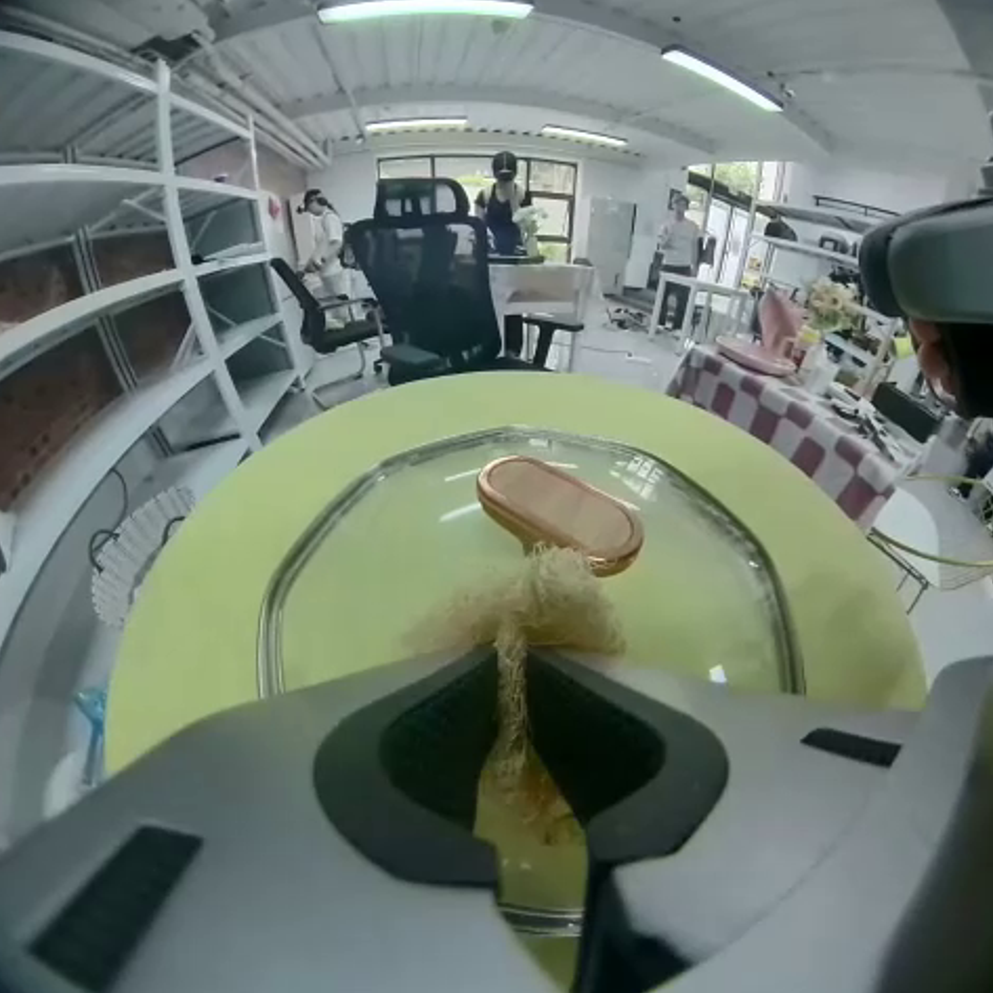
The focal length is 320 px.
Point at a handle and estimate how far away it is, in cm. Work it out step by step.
Position in the image: (561, 511)
Endpoints: (482, 472), (635, 559)
Apparent size = sqrt((635 - 482)**2 + (559 - 472)**2) = 176 px
True size ~ 7.1 cm
Distance from the camera = focal length * true size / apparent size = 320 * 7.1 / 176 = 12.9 cm
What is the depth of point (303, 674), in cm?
13.1
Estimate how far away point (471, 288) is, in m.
1.056
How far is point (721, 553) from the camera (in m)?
0.188
